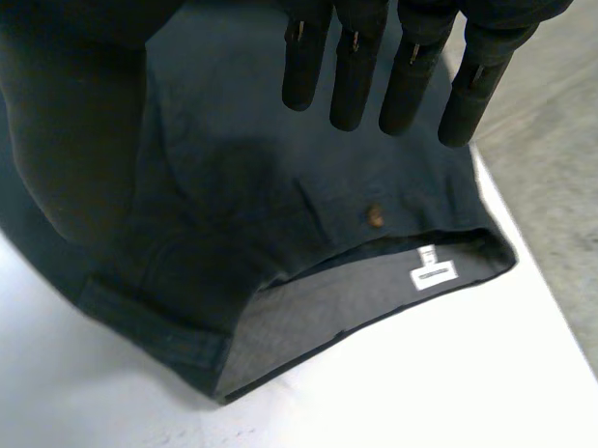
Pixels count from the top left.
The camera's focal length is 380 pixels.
range to the spot at (578,265): 51.2 cm
the spot at (409,413) depth estimate: 24.1 cm
farther target (the spot at (486,131), the spot at (164,337)): The spot at (486,131)
true distance the spot at (514,125) to the spot at (520,127): 1.0 cm
the spot at (514,125) depth (from camera): 56.9 cm
line length the spot at (409,413) to the spot at (486,131): 49.9 cm
sensor-to-spot at (520,127) distance: 56.4 cm
range to the spot at (558,219): 52.8 cm
